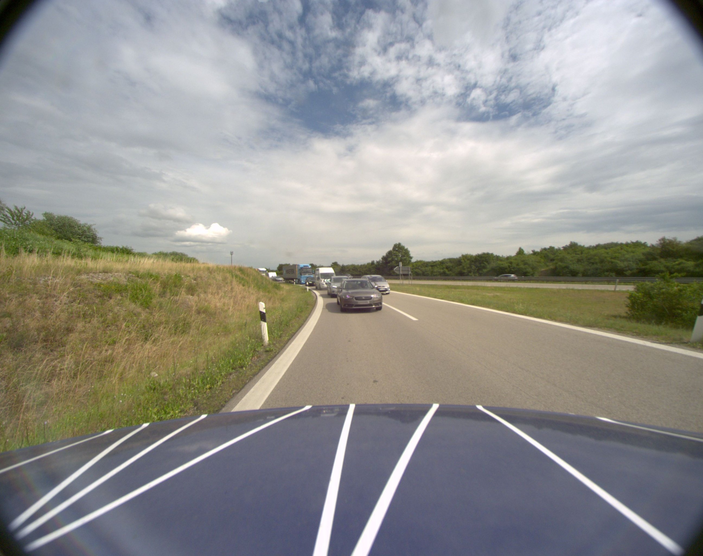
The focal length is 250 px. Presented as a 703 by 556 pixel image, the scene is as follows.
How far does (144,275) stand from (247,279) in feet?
44.9

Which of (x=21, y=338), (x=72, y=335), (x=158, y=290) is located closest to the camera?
(x=21, y=338)

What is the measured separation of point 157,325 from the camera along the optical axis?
7.36 metres

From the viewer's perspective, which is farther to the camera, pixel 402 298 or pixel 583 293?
pixel 583 293

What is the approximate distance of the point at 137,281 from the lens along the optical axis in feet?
30.6

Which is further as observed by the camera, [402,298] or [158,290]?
[402,298]

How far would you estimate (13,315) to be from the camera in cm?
505

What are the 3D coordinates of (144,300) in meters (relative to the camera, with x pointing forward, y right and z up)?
(8.05, -6.79, -0.65)

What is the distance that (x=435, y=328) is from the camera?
7.81 metres

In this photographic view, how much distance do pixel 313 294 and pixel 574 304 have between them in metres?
20.9

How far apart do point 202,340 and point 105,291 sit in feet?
9.79

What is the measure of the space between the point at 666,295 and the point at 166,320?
19906 mm

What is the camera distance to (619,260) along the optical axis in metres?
43.9

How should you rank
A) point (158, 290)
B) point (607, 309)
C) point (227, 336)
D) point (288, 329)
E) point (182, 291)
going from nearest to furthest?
point (288, 329)
point (227, 336)
point (158, 290)
point (182, 291)
point (607, 309)

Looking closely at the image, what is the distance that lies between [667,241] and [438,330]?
61.2 metres

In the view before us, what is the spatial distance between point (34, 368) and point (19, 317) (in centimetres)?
185

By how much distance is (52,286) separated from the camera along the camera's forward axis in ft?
21.2

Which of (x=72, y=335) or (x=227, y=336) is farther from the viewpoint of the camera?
(x=227, y=336)

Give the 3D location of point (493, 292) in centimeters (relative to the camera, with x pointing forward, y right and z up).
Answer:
(2437, 1389, -119)

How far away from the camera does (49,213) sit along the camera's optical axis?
52.2 metres

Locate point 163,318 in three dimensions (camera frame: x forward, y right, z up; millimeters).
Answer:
(7797, -5975, -1195)

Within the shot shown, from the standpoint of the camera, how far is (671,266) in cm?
3808

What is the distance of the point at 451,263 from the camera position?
68.7 m
